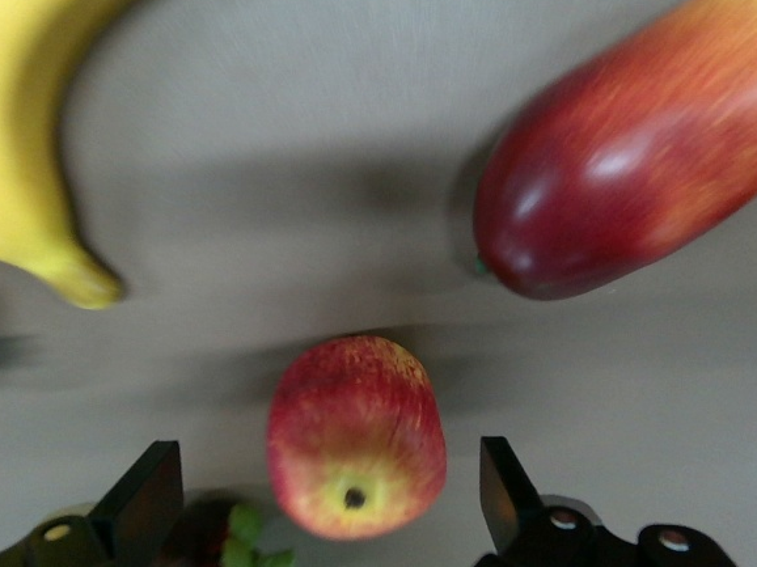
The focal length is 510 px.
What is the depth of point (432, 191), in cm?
20.2
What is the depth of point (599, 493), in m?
0.252
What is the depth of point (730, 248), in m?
0.208
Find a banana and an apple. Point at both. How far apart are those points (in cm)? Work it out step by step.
Banana: at (28, 3), depth: about 14.8 cm
Apple: at (356, 445), depth: about 17.3 cm
Difference across the image: about 17.0 cm
Depth difference = 17.3 - 14.8 = 2.5 cm
Distance = sqrt(difference across the image^2 + depth difference^2) = sqrt(17.0^2 + 2.5^2) = 17.2 cm
